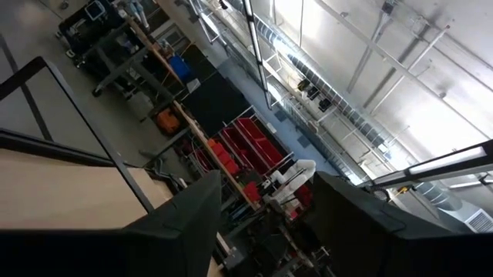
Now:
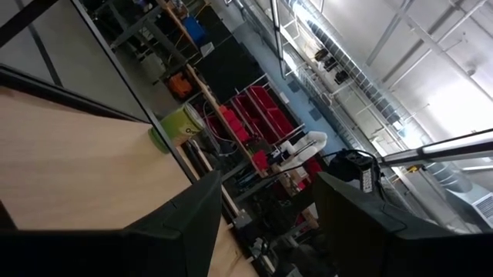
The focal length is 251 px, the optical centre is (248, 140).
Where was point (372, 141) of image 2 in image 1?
[361, 164]
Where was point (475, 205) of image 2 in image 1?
[468, 223]
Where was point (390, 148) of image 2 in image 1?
[379, 171]
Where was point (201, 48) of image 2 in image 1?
[187, 84]
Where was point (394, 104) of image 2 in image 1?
[377, 127]
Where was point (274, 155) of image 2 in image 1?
[265, 186]
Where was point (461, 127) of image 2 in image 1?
[442, 146]
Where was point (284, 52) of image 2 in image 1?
[268, 84]
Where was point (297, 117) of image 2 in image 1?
[286, 145]
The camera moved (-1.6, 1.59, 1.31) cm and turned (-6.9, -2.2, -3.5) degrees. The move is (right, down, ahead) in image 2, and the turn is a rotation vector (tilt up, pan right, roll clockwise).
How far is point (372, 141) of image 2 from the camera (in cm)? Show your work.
Match in image 1: (361, 164)
Lens distortion: small
Corrected for the turn = (361, 164) rotated by (6.9, 2.2, 3.5) degrees = (371, 141)
Parallax in x = 371 - 372 = -1 px, too small to triangulate
Depth by eye ≈ 412.7 cm
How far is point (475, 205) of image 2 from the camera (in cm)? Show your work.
Match in image 1: (468, 223)
Lens distortion: small
Corrected for the turn = (468, 223) rotated by (6.9, 2.2, 3.5) degrees = (473, 206)
Parallax in x = 473 - 475 = -2 px, too small to triangulate
Depth by eye ≈ 286.3 cm
